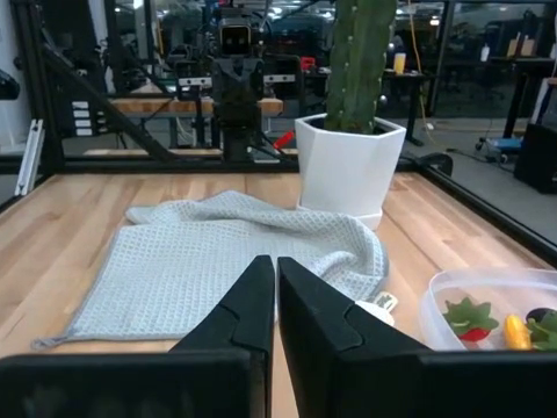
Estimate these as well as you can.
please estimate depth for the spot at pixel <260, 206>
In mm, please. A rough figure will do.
563 mm
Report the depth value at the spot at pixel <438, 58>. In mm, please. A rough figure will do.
4640 mm
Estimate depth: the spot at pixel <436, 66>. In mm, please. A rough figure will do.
4668 mm
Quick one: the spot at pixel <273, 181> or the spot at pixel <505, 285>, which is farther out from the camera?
the spot at pixel <273, 181>
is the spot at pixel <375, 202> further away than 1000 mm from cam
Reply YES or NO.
NO
